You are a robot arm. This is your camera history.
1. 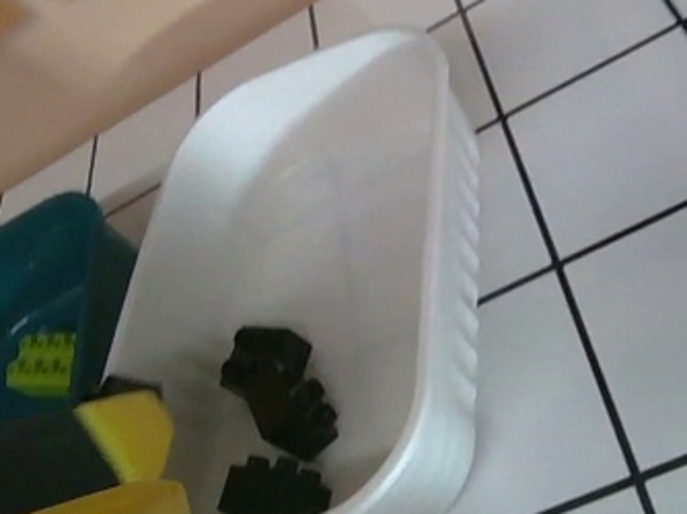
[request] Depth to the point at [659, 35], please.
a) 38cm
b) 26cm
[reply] a
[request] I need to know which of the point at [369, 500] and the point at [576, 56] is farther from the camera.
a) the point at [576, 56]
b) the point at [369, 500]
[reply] a
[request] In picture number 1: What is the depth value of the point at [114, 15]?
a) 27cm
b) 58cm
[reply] b
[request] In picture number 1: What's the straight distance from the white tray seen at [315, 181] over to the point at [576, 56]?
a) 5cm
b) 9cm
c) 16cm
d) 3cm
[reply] c
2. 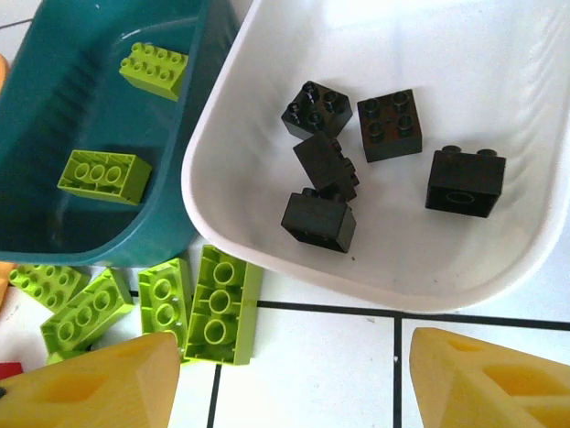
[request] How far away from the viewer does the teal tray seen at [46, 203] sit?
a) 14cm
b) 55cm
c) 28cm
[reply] c
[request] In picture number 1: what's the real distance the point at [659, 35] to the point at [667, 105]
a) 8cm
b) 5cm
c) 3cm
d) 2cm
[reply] b
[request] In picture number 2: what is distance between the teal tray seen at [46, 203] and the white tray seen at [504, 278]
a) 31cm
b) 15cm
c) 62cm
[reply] a
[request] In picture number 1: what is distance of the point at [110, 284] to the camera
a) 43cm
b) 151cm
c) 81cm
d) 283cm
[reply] a
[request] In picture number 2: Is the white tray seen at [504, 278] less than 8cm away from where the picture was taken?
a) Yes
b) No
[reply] b
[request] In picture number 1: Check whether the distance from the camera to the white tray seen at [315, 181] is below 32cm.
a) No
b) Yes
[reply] a
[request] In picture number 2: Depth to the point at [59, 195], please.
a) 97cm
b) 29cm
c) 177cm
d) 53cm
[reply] b
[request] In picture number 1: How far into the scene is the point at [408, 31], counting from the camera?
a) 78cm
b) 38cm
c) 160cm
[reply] b
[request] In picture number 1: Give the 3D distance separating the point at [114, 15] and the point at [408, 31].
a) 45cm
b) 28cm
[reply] b
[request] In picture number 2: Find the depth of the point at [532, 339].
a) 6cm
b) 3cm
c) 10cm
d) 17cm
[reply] d
